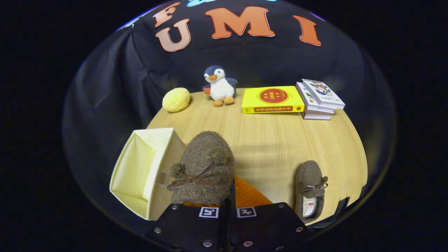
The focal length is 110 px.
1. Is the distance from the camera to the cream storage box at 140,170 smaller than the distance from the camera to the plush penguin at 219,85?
Yes
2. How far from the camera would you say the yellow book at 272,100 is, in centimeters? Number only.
43.8
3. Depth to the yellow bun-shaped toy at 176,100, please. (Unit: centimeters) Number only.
53.2
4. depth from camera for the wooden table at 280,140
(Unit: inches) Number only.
14.2
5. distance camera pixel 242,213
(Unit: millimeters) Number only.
61
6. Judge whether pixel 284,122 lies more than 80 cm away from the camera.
No
